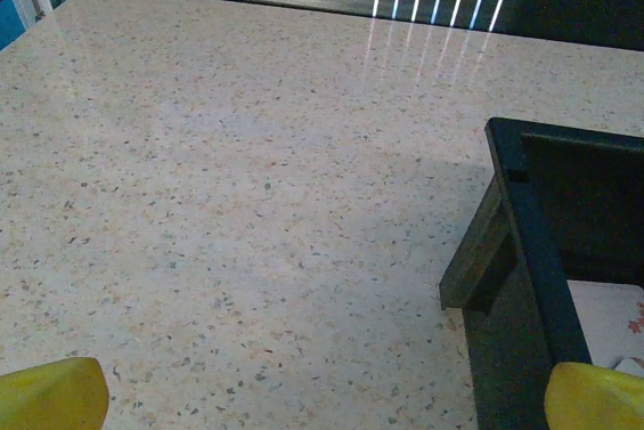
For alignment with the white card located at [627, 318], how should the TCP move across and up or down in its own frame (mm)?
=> To center the white card located at [627, 318] on the tool axis, the gripper moves 132 mm to the right and 51 mm down.
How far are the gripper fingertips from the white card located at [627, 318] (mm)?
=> About 165 mm from the white card located at [627, 318].
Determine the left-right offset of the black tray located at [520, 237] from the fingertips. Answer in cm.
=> Estimate: 5.4 cm to the right.
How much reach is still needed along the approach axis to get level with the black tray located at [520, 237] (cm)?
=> Roughly 4.2 cm.
